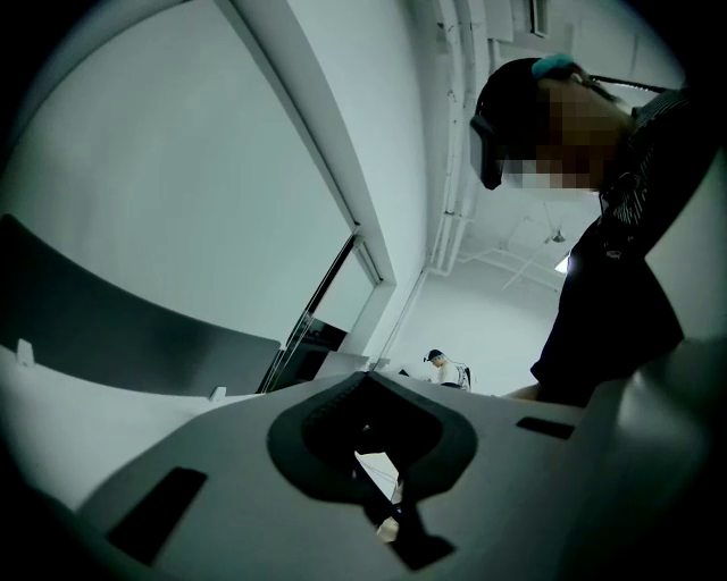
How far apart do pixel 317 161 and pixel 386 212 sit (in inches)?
17.29

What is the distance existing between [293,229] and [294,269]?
0.171 meters

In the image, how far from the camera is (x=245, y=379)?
463 millimetres

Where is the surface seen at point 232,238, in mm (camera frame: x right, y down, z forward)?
(-400, -164, 449)

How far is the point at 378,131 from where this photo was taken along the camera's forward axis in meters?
0.591

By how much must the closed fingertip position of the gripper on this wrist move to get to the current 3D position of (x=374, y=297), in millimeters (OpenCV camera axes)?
(94, -3, 1310)

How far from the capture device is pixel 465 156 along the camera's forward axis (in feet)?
3.380

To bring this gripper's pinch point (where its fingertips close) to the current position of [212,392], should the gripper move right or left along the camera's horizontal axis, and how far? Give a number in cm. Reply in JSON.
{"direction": "left", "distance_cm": 43.9}

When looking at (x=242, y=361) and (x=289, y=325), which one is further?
(x=289, y=325)

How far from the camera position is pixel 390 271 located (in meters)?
1.279

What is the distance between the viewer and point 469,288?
6.918 feet

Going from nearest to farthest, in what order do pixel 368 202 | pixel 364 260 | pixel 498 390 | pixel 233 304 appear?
pixel 233 304
pixel 368 202
pixel 364 260
pixel 498 390

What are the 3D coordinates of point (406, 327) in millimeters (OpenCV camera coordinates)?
(559, 452, 2125)

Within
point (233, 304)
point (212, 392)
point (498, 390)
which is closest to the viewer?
point (212, 392)

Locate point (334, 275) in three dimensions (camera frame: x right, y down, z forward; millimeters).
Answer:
(-156, -95, 971)

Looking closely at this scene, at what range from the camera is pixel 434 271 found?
222.0 cm

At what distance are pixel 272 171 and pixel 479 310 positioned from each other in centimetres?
245.0

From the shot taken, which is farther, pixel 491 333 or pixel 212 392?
pixel 491 333

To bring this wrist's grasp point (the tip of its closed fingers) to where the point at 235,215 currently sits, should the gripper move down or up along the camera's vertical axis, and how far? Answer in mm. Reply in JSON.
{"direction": "up", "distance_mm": 286}

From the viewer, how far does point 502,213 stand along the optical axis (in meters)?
1.591

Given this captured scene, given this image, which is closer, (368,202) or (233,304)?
(233,304)

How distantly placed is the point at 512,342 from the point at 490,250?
1237 mm

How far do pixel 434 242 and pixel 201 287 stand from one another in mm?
2100

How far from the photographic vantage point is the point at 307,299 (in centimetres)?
85.0

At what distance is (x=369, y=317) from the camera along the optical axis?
54.15 inches

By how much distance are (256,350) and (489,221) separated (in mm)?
2542

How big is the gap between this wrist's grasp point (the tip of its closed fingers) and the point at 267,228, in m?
0.610
